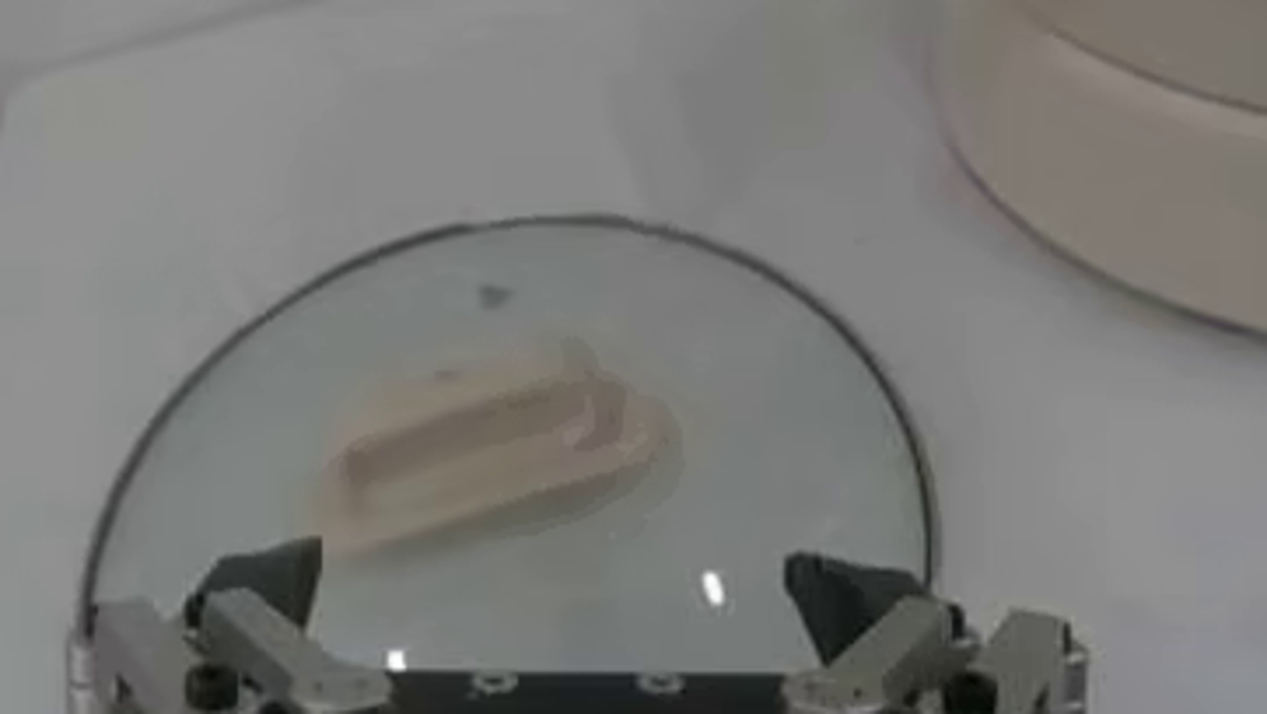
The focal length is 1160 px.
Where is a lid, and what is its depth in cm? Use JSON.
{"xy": [565, 414], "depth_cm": 36.0}
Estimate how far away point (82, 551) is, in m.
0.405
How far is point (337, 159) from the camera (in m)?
0.541
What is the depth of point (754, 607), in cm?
34.1
